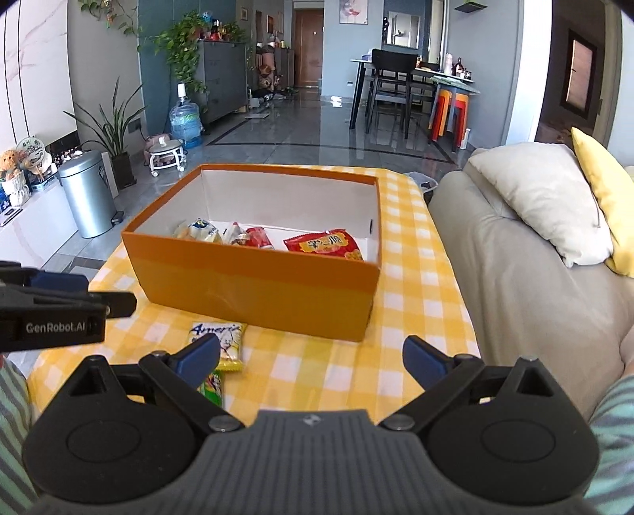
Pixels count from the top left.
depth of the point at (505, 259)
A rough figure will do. The depth is 52 centimetres.
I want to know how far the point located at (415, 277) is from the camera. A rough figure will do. Roughly 42 centimetres.
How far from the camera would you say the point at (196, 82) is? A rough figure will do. Maybe 213 centimetres.
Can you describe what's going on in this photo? A pair of black gripper jaws reaches toward a surface covered with a yellow and white checked cloth, where an open orange box holds a few snack packets and more packets lie in front of it. A beige sofa with cushions is on the right. Behind it all, a home with a shiny grey floor stretches back past plants, a table and a chair to a brown door.
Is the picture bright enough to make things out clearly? Yes, the room is well lit and the things in the foreground are easy to make out.
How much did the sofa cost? The photo can't tell me what the sofa cost.
